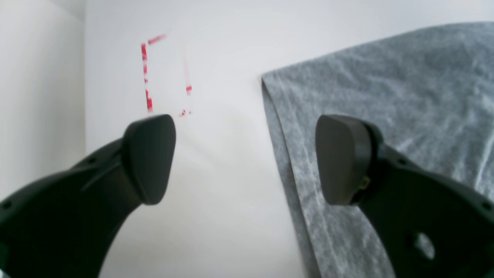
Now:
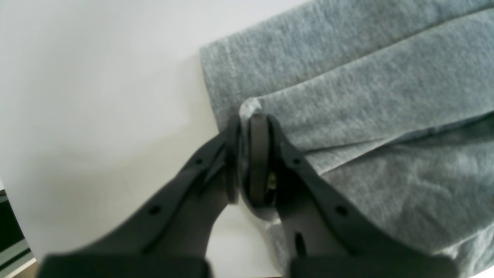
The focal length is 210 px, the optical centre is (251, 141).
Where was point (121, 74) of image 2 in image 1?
[209, 220]
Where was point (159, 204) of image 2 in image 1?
on the gripper
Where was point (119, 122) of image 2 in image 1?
[201, 253]
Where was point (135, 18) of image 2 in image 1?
[226, 188]
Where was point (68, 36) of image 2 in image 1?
[178, 190]
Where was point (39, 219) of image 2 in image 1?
out of view
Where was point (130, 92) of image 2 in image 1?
[213, 233]
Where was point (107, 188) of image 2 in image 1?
out of view
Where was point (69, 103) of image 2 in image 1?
[166, 232]
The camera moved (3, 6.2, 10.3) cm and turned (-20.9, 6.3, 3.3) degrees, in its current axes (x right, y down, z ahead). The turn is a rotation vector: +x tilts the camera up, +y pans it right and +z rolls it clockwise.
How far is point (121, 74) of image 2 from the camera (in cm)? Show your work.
Same point in image 1: (209, 220)
Lens distortion: small
Without the rotation = (209, 220) rotated by (20.9, -6.3, -3.3) degrees = (190, 144)
Shift in y = 144 - 74 = 70 px
Pixels from centre = 144 - 141 = 3 px
Depth = (focal length * move down - pixels from centre * move ahead) / shift = (210 * 6.2 - 3 * 10.3) / 70 = (1302 - 30.9) / 70 = 1271.1 / 70 = 18.2 cm
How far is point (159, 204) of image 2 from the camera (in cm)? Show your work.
Same point in image 1: it moves with the camera, so can't triangulate
Estimated depth ~ 6.4 cm
